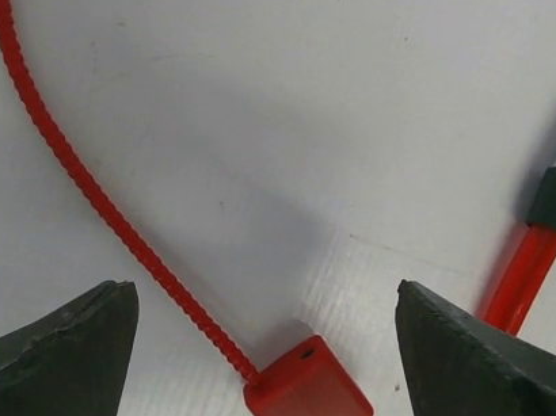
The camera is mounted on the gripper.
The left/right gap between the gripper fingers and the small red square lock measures 1.3 cm right.
